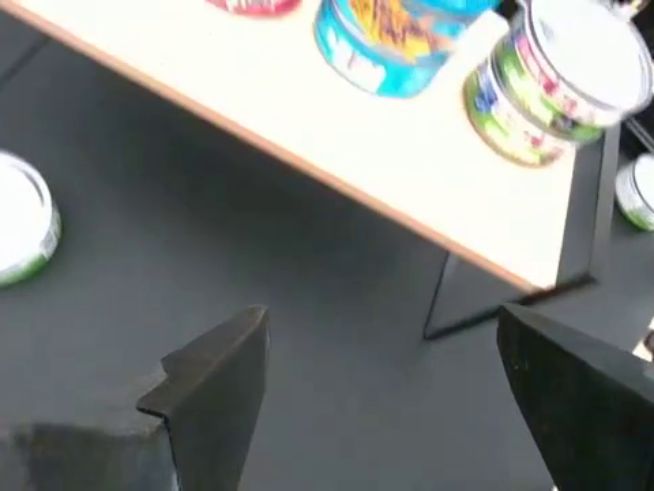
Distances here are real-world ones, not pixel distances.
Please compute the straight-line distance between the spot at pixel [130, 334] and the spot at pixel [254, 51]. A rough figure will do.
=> Around 21cm, point to point.
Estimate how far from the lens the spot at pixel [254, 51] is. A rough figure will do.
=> Depth: 25cm.
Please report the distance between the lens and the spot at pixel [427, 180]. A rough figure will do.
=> The depth is 25cm.
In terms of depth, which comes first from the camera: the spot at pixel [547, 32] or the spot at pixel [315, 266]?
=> That would be the spot at pixel [547, 32].
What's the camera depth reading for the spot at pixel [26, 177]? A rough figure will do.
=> Maybe 30cm.
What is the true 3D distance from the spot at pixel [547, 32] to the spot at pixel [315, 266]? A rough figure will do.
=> My estimate is 23cm.
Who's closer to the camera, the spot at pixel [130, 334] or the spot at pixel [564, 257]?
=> The spot at pixel [564, 257], by the look of it.
